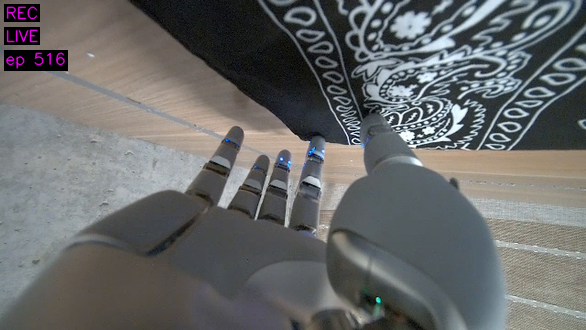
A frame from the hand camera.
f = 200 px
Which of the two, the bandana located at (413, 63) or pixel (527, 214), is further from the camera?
pixel (527, 214)
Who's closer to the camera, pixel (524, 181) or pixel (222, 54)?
pixel (222, 54)
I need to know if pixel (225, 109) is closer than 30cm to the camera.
yes
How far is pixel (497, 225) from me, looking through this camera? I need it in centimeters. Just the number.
48.6
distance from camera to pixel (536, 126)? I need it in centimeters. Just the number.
10.9
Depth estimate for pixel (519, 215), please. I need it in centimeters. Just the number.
47.0
